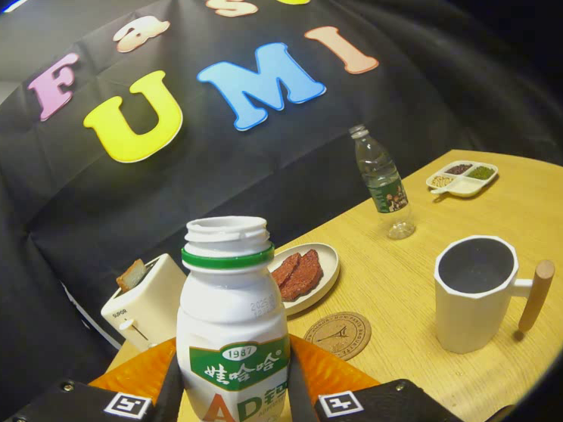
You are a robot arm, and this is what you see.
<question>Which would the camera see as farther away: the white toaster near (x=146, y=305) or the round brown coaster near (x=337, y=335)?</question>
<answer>white toaster</answer>
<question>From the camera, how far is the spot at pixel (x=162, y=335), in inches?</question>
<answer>13.4</answer>
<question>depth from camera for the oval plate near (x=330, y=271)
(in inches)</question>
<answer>16.4</answer>
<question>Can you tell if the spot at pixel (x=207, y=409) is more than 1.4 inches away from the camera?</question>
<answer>yep</answer>
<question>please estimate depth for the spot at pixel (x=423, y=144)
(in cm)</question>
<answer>78.1</answer>
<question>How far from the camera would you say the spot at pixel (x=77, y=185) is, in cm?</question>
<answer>60.9</answer>
